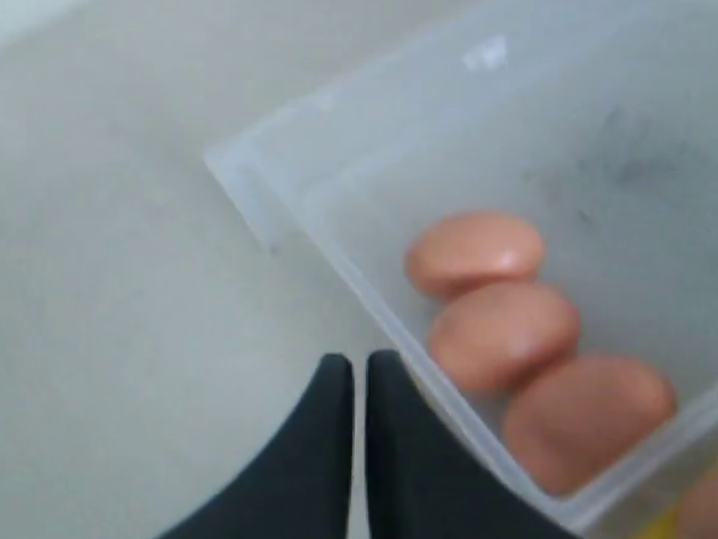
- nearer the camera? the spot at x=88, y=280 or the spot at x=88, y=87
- The spot at x=88, y=280.
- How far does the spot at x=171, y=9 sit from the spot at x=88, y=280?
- Approx. 442 mm.
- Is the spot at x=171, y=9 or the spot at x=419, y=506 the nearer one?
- The spot at x=419, y=506.
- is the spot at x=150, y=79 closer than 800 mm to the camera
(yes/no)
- Yes.
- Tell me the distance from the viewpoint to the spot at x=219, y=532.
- Approx. 64 mm.
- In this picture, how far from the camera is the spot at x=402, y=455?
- Approx. 82 mm.
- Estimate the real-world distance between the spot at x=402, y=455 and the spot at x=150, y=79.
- Approx. 566 mm.
